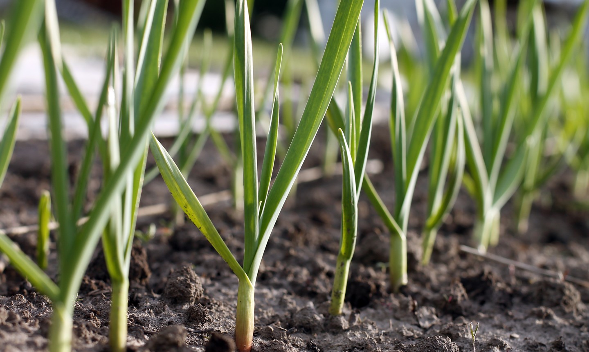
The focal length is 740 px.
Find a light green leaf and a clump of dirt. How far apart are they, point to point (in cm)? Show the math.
Light green leaf: at (192, 204), depth ≈ 47.5 cm
Clump of dirt: at (183, 286), depth ≈ 55.7 cm
Offset across the image ≈ 6.7 cm
Depth offset = 55.7 − 47.5 = 8.2 cm
Straight-line distance = √(offset across the image² + depth offset²) = √(6.7² + 8.2²) = 10.6 cm
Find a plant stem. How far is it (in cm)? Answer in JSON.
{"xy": [244, 317], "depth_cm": 48.7}
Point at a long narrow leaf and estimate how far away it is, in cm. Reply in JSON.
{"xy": [271, 137], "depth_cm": 48.8}
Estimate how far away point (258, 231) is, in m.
0.479
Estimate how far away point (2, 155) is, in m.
0.487
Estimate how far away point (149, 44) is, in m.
0.468
